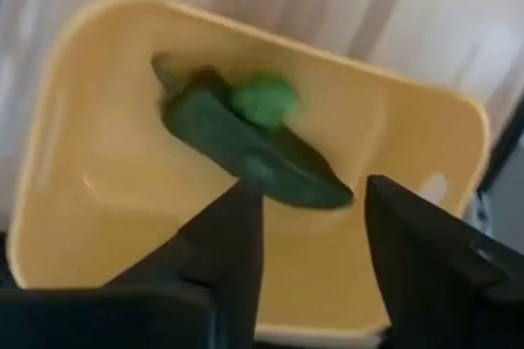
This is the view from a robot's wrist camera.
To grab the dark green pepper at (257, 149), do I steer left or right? Left.
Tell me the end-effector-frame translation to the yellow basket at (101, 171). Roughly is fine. Left 107 millimeters; down 59 millimeters; forward 133 millimeters.
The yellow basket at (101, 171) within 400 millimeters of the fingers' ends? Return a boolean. True
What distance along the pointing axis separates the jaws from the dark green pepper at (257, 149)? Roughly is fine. 125 millimeters.
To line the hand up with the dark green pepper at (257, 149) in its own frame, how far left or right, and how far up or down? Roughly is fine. Left 19 millimeters; down 42 millimeters.
